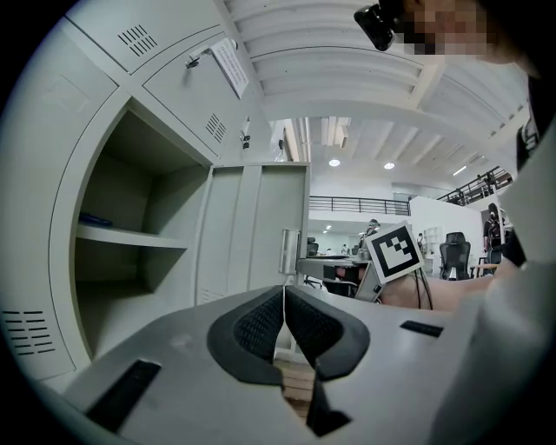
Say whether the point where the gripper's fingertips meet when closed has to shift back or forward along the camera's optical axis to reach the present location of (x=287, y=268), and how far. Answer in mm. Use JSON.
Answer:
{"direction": "forward", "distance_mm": 146}

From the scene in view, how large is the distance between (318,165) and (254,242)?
277.48 inches

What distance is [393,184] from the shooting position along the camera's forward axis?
5145 millimetres

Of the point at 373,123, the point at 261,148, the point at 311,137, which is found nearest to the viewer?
the point at 261,148

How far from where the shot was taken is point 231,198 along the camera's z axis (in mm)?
298

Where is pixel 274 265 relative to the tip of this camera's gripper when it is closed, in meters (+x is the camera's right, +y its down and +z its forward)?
(-0.021, 0.036, 0.151)

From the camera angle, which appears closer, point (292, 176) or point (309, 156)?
point (292, 176)

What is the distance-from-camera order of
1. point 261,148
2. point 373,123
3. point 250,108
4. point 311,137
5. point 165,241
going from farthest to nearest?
point 311,137
point 373,123
point 261,148
point 250,108
point 165,241

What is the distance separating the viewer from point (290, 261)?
258 mm

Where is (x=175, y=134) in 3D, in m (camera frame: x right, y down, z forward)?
(-0.210, -0.177, 0.193)

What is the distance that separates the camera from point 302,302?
8.2 centimetres

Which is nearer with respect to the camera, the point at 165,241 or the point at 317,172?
the point at 165,241

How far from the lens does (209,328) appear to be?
0.048m

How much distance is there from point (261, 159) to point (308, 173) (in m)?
0.412

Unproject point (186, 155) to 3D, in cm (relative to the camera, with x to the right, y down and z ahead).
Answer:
(-24.3, -17.3, 27.5)

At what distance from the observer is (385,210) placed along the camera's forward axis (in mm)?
5254

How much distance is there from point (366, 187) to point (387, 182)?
112.8 centimetres

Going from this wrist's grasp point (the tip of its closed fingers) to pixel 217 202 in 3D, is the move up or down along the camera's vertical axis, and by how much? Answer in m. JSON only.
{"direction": "up", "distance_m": 0.101}

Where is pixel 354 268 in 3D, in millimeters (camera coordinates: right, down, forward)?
(107, 67, 171)

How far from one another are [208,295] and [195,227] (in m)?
0.175

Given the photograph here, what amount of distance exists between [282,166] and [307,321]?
288mm

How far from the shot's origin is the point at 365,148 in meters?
4.326

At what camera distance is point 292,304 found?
94 mm

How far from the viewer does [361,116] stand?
111.2 cm

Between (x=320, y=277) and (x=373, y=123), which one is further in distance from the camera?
(x=373, y=123)

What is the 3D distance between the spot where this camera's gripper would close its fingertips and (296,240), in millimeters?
158

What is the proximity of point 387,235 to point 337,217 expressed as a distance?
6.488m
